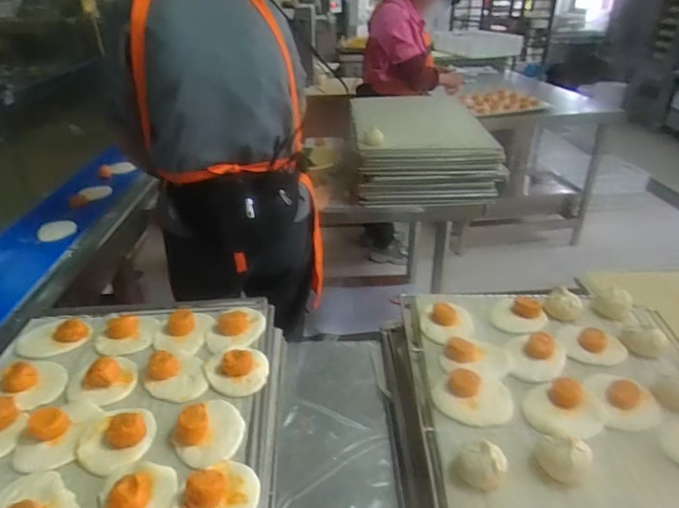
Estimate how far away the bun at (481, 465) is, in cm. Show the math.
Edges: (454, 465), (508, 465)
Actual size ≈ 6.0 cm
Size in pixels = 508 - 454 = 54 px
Focal length ≈ 470 px
Distance from the camera = focal length × actual size / size in pixels = 470 × 6.0 / 54 = 52.2 cm
